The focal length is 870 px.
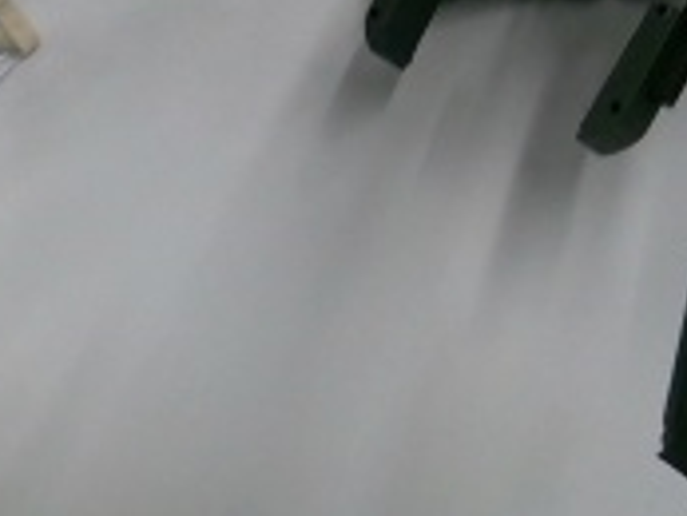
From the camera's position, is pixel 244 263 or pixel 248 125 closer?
pixel 244 263

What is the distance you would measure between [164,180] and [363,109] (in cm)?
7.9

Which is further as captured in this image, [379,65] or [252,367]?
[379,65]

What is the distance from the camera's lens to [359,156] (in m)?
0.307

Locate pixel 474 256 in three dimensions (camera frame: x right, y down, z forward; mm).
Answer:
(40, -1, 283)

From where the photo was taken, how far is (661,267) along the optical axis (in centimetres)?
28.3

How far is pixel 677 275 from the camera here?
28.2 centimetres

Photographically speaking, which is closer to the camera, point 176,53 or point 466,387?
point 466,387

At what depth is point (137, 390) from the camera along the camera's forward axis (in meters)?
0.248

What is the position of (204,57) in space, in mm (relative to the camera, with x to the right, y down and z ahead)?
(-56, -80, 337)

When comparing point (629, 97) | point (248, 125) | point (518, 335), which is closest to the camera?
point (629, 97)

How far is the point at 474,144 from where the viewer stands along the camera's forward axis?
31.2 cm

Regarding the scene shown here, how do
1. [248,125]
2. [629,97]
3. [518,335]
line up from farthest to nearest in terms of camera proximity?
[248,125] → [518,335] → [629,97]

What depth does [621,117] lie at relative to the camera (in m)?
0.234

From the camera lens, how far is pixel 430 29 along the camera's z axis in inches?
13.78

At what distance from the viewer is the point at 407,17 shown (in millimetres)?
279

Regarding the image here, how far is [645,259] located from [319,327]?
10.4cm

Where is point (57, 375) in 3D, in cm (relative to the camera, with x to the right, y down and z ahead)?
(-8.6, 3.5, 25.0)

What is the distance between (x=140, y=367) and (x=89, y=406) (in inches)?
0.76

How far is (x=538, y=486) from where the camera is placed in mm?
238

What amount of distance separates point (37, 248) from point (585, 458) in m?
0.178

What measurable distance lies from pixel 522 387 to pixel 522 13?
0.170 m

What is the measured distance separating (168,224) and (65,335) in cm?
5.3
